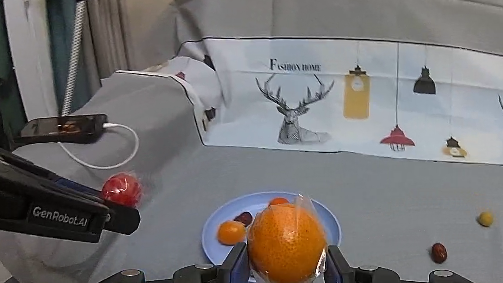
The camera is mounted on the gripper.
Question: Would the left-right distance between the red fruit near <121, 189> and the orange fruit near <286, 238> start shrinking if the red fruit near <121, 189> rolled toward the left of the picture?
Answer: No.

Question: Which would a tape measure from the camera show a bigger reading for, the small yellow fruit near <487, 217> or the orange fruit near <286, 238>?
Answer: The small yellow fruit.

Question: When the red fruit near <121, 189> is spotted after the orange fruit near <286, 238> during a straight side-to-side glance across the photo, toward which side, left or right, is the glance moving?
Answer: Left.

